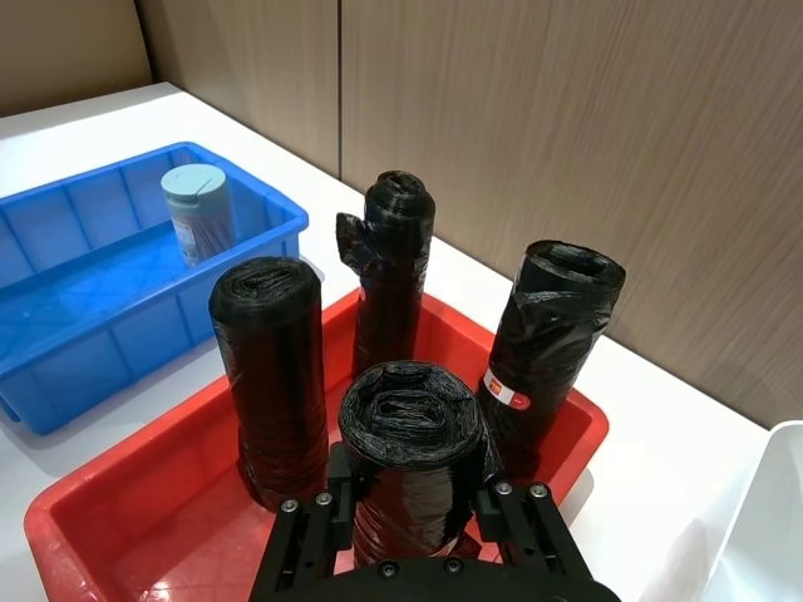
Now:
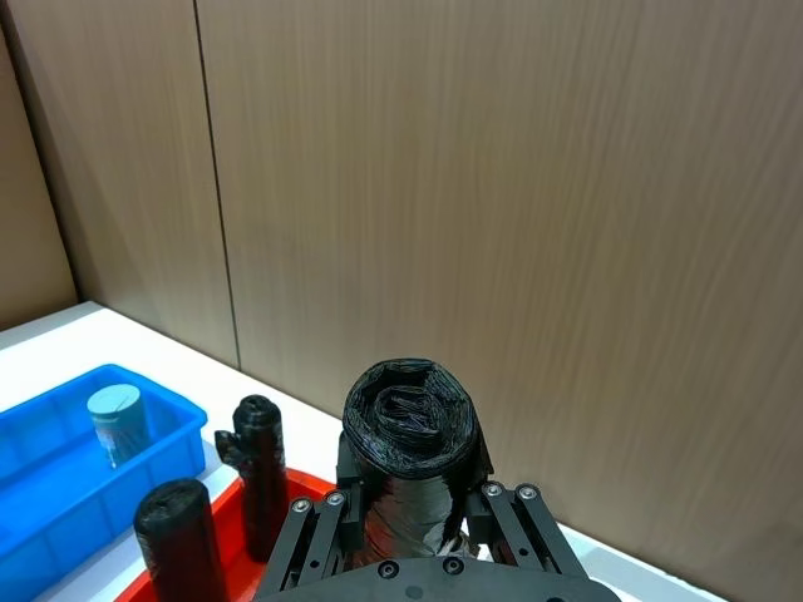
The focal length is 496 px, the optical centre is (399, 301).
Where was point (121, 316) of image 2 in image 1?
[201, 102]
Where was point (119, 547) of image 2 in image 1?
[201, 359]
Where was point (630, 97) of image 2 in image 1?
out of view
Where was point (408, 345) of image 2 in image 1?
[597, 149]
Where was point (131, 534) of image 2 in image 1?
[213, 346]
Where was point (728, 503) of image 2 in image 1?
out of view
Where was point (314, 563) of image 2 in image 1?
on the gripper
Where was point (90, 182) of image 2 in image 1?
out of view
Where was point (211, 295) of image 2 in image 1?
[312, 70]
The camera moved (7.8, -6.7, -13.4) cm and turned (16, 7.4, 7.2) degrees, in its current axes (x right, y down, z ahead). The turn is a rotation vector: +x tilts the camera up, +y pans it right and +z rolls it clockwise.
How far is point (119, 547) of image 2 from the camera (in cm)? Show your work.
Same point in image 1: (201, 359)
Lens distortion: small
Without the rotation = (201, 359) rotated by (-16, -7.4, -7.2) degrees = (120, 551)
Parallax in y = 551 - 547 = 4 px, too small to triangulate
Depth by eye ~ 45.0 cm
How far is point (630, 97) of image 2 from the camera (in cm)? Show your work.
Same point in image 1: out of view, so can't triangulate
Depth by eye ~ 33.2 cm
